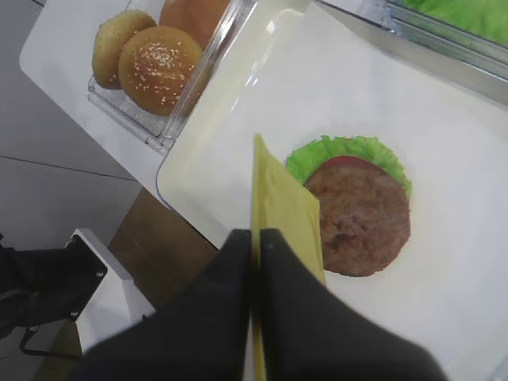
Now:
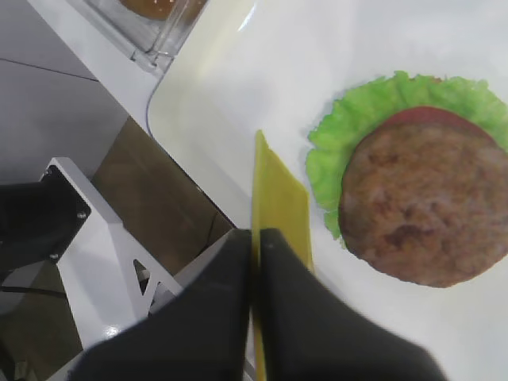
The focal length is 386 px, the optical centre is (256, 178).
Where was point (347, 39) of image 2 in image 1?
[293, 118]
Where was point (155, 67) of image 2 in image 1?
[162, 147]
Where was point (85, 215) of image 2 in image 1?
[102, 274]
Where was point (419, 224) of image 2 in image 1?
[347, 232]
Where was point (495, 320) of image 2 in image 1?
[416, 302]
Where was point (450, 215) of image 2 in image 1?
[365, 223]
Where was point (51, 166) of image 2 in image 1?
[74, 235]
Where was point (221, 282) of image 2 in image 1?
on the gripper
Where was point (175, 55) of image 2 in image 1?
[176, 138]
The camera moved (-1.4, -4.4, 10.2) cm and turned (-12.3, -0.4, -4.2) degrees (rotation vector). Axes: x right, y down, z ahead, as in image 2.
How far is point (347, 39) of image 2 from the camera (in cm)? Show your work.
In image 1: (293, 118)
Lens distortion: small
Corrected for the turn = (293, 118) rotated by (12.3, 0.4, 4.2) degrees = (306, 32)
Parallax in x = 306 - 347 = -41 px
Pixels from centre = 306 - 256 = 50 px
Depth = (focal length × move right - pixels from centre × move ahead) / parallax = (386 × (-1.4) - 50 × 10.2) / (-41) = (-540.4 - 510) / (-41) = -1050.4 / (-41) = 25.6 cm
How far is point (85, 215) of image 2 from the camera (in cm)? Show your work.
In image 1: (102, 274)
Lens distortion: small
Corrected for the turn = (102, 274) rotated by (12.3, 0.4, 4.2) degrees = (106, 178)
Parallax in y = 178 - 215 = -37 px
Pixels from centre = 178 - 178 = 0 px
Depth = (focal length × move down - pixels from centre × move ahead) / parallax = (386 × (-4.4) - 0 × 10.2) / (-37) = (-1698.4 - 0) / (-37) = -1698.4 / (-37) = 45.9 cm
